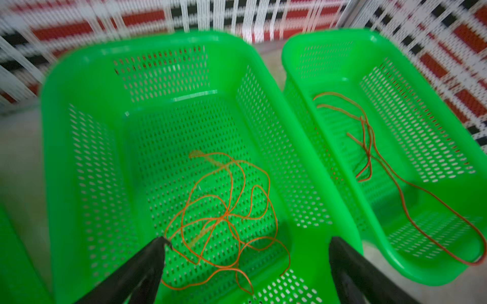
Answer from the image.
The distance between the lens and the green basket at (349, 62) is 39 cm.
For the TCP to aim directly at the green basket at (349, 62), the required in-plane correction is 24 cm right and 8 cm up.
